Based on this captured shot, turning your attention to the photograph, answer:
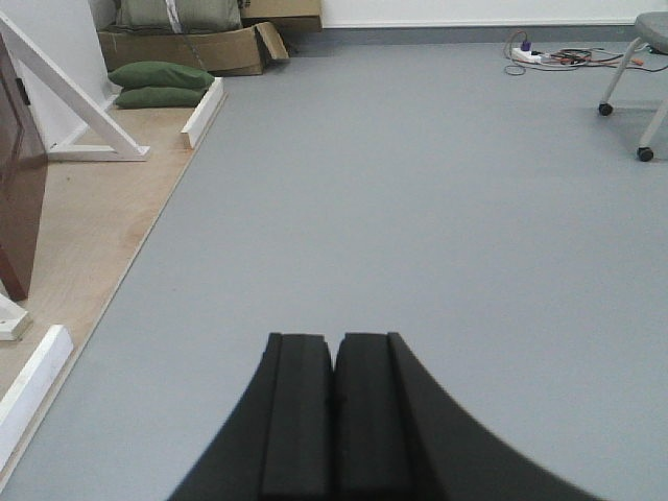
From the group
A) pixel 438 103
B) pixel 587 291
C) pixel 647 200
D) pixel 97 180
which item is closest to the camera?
pixel 587 291

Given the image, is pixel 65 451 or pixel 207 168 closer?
pixel 65 451

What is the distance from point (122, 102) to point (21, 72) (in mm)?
620

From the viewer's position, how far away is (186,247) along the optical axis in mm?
1652

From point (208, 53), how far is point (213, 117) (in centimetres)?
59.5

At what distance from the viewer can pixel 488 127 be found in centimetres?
233.0

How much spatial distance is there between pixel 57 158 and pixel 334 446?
7.667ft

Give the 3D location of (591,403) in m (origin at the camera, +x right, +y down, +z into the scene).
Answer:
(0.573, 0.378, 1.156)

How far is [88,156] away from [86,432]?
1.324 meters

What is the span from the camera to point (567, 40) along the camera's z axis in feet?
10.963

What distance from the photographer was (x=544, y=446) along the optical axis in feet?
3.526

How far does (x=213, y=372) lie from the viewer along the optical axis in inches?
49.16

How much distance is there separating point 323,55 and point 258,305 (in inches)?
88.37

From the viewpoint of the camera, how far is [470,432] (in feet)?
0.337

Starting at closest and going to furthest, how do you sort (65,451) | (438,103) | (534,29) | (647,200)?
(65,451) < (647,200) < (438,103) < (534,29)

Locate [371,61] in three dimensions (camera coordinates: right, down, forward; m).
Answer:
(0.229, -1.044, 3.125)

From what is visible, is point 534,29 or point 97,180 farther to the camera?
point 534,29

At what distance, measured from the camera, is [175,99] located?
2.527 metres

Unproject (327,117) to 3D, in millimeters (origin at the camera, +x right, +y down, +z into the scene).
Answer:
(-28, -556, 2467)

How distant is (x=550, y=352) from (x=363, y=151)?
116.9 centimetres

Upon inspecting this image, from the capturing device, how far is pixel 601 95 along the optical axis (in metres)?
2.607

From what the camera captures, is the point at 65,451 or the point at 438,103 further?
the point at 438,103

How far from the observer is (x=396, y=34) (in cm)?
336.1
